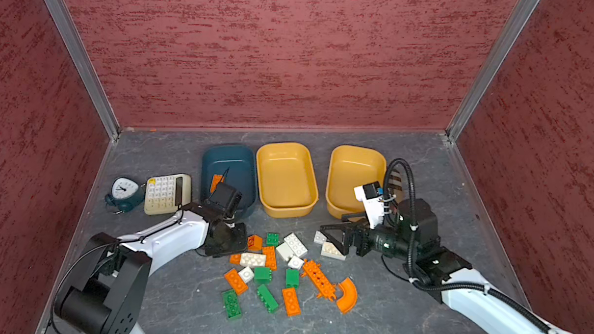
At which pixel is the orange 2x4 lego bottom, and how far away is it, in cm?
(292, 306), 85.2 cm
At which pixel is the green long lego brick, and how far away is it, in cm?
(268, 298), 85.0 cm
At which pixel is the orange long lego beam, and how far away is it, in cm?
(312, 271), 90.4 cm
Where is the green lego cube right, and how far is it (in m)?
(292, 277), 0.874 m
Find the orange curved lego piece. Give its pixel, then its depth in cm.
(348, 301), 86.1 cm
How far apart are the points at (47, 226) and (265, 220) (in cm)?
56.8
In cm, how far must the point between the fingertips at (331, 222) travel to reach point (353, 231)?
9.6
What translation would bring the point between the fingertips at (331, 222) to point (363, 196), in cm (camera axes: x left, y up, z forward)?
-5.3, 6.5, -7.1
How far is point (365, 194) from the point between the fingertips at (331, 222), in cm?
11.6
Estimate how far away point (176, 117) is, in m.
1.248
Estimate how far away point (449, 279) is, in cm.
58.3
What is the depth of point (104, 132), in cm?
124.6
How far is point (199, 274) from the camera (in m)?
0.909
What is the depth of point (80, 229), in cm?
104.4
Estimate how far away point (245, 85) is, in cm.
113.4
